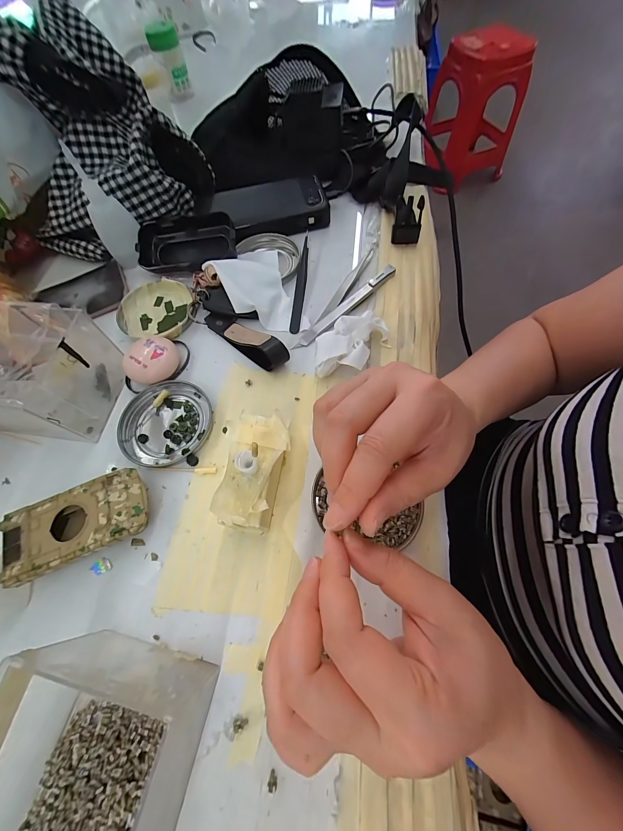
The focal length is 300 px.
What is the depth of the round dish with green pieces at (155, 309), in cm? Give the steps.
Edge pixels: (117, 309), (192, 308)
Real size: about 8.0 cm
Apparent size = sqrt((192 - 117)^2 + (309 - 308)^2) = 75 px
Depth = focal length * real size / apparent size = 300 * 8.0 / 75 = 32.0 cm
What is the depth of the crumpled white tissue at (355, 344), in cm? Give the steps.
Edge pixels: (317, 337), (385, 337)
Real size: about 6.3 cm
Apparent size = 385 - 317 = 68 px
Depth = focal length * real size / apparent size = 300 * 6.3 / 68 = 27.8 cm
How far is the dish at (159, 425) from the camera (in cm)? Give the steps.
Edge pixels: (117, 424), (212, 424)
Real size: about 8.3 cm
Apparent size = 212 - 117 = 95 px
Depth = focal length * real size / apparent size = 300 * 8.3 / 95 = 26.2 cm
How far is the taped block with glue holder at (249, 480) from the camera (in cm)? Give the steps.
Edge pixels: (264, 416), (235, 527)
Real size: about 8.4 cm
Apparent size = sqrt((264 - 235)^2 + (527 - 416)^2) = 115 px
Depth = focal length * real size / apparent size = 300 * 8.4 / 115 = 21.9 cm
